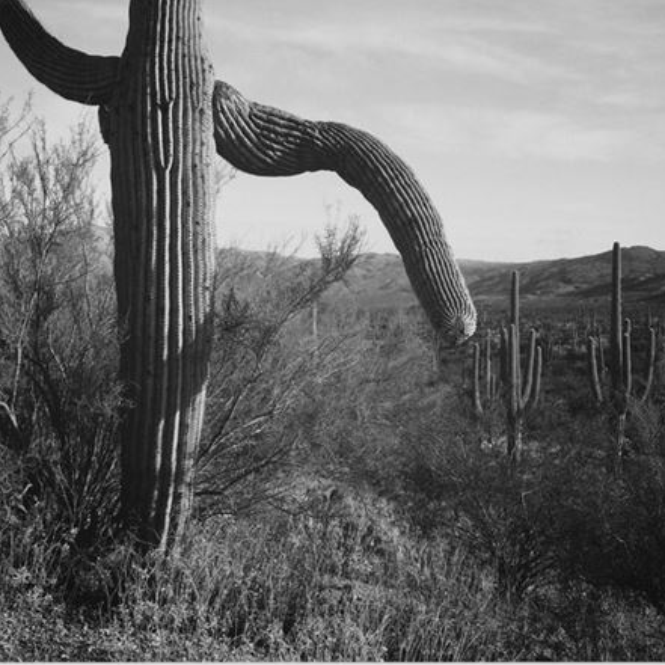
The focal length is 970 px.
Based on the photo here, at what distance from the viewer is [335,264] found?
5064 mm

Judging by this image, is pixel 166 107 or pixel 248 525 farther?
pixel 248 525

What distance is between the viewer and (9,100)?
4.56 meters

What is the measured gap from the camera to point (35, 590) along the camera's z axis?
4.02 meters

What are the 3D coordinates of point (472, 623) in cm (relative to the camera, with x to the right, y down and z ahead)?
(61, 126, 423)

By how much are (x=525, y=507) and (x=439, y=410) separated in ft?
11.1

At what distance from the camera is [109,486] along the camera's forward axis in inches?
184

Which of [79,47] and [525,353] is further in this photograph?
[525,353]

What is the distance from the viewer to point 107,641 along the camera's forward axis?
3971mm

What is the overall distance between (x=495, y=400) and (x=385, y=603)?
6.30 metres

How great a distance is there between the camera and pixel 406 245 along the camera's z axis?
4.13 m

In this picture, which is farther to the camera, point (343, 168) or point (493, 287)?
point (493, 287)

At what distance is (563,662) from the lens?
406 cm

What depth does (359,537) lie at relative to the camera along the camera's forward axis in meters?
5.18

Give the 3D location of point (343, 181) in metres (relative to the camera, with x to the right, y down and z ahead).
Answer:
(0.05, -0.70, 4.50)

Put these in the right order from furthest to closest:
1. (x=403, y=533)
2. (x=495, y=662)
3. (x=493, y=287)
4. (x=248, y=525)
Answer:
(x=493, y=287) → (x=403, y=533) → (x=248, y=525) → (x=495, y=662)

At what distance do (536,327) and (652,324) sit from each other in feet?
11.5

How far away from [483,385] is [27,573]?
30.1ft

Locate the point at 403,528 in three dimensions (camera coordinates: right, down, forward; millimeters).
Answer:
(481, 1332, 6627)

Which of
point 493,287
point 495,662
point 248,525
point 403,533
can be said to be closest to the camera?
point 495,662

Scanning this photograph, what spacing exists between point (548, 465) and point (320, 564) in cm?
321

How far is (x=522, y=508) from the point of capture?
6751 millimetres

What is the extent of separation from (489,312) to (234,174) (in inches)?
348
